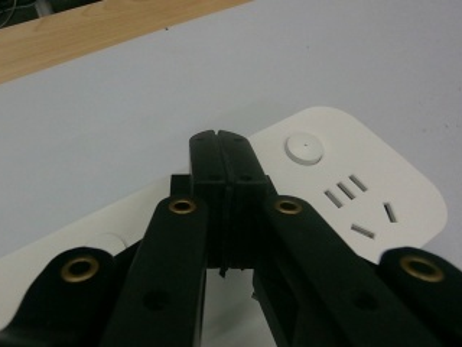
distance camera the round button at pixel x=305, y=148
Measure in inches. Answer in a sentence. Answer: That's 4.9 inches.
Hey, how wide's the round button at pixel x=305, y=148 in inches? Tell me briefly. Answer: Around 0.6 inches, I'd say.
